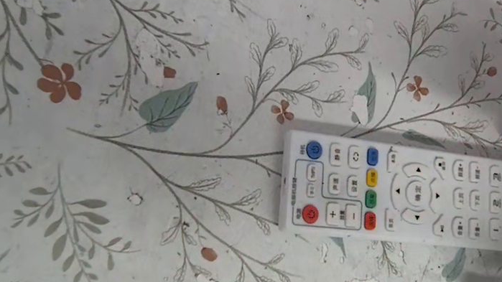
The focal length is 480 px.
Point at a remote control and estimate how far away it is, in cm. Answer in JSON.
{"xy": [421, 199], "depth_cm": 25.9}
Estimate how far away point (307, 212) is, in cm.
24.1
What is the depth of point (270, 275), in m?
0.248
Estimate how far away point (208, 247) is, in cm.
24.0
